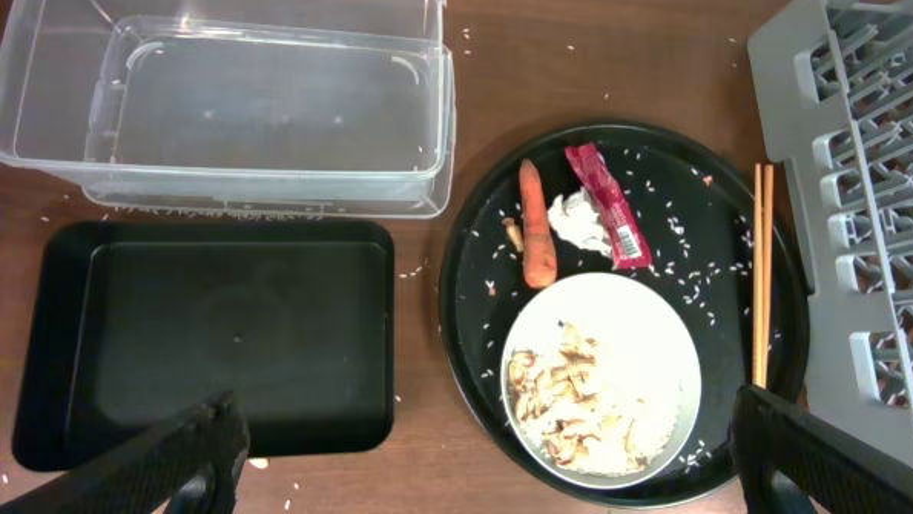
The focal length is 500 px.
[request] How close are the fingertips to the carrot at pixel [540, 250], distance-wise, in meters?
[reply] Roughly 0.364 m
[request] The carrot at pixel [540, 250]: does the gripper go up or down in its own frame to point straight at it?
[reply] Down
